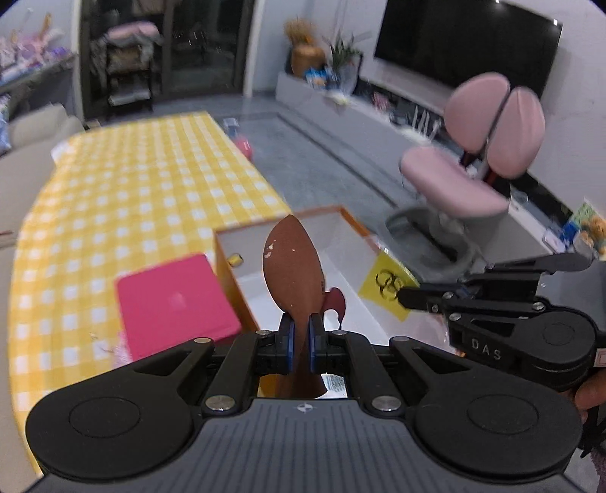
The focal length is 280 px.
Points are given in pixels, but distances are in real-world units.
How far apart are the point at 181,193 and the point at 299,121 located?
182.5cm

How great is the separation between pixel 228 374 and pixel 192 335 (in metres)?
0.20

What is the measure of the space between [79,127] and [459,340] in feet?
5.23

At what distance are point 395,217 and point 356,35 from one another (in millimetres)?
1616

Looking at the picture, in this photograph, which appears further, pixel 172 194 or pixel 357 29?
pixel 357 29

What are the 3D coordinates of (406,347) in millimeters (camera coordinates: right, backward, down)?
(34, -85, 31)

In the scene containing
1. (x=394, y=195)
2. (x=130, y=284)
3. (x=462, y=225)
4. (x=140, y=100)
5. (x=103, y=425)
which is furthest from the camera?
(x=140, y=100)

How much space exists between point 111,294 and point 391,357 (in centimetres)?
43.7

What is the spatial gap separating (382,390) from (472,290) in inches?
5.22

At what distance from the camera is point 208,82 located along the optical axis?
94.40 inches

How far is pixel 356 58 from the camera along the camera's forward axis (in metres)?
1.79

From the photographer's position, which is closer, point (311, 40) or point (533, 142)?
point (533, 142)

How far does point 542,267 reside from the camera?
0.14 meters

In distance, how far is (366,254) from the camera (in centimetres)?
41.4

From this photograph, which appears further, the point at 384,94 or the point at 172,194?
the point at 384,94

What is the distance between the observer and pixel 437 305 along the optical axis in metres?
0.16

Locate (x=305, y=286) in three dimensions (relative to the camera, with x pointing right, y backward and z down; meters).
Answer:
(0.001, -0.163, 0.019)

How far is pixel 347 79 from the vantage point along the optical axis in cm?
192.3

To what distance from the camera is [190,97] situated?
2326mm

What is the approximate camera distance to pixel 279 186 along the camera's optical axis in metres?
1.39

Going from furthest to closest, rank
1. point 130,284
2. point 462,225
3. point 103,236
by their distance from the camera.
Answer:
1. point 462,225
2. point 103,236
3. point 130,284

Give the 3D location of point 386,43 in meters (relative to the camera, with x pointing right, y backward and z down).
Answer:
(0.549, -1.440, -1.394)

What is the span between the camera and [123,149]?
2.224 ft
